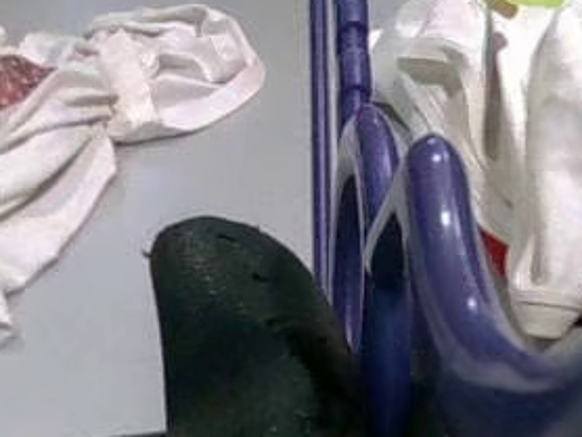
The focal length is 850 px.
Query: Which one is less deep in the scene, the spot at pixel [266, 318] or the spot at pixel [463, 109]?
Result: the spot at pixel [266, 318]
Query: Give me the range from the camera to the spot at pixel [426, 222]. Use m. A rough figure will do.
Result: approx. 0.07 meters
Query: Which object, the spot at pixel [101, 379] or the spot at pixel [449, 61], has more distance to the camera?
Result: the spot at pixel [449, 61]
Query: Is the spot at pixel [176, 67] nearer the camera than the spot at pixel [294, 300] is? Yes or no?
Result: no
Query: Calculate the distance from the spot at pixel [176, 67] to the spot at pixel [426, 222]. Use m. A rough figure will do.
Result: approx. 0.53 meters
